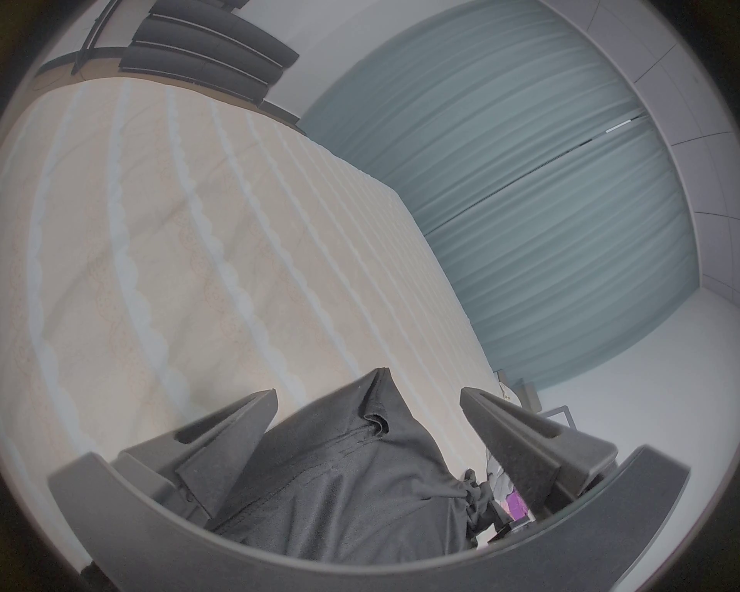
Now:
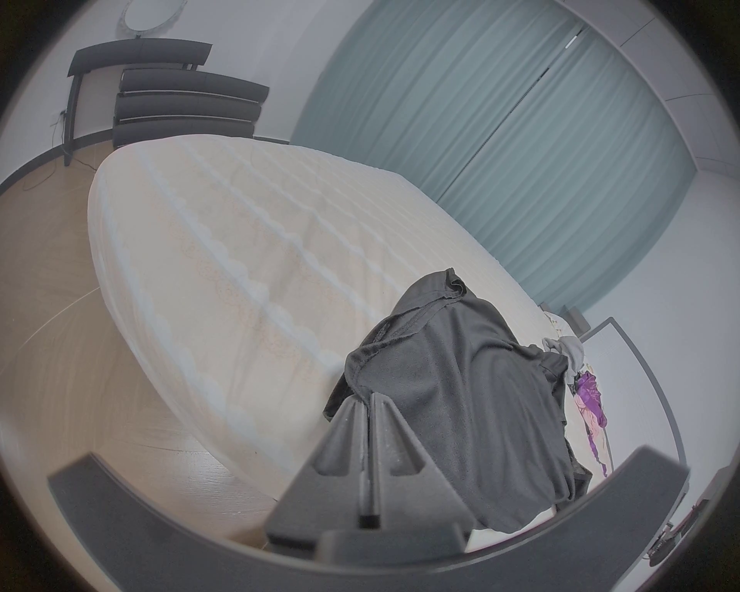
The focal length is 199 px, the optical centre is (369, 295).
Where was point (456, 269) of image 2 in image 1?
[404, 357]
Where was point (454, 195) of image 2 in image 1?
[448, 234]
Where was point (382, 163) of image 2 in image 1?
[383, 175]
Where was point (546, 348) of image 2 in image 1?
[491, 451]
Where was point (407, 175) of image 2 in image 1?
[404, 196]
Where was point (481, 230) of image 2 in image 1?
[463, 278]
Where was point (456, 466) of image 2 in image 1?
out of view
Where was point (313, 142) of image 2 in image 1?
[322, 129]
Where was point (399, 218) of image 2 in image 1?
[341, 257]
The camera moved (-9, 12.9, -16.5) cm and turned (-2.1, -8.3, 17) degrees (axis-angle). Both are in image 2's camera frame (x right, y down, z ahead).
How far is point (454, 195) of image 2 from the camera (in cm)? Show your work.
Match in image 1: (448, 234)
Lens distortion: too large to triangulate
Depth by eye ~ 140.4 cm
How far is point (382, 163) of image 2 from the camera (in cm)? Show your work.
Match in image 1: (383, 175)
Lens distortion: too large to triangulate
Depth by eye ~ 151.3 cm
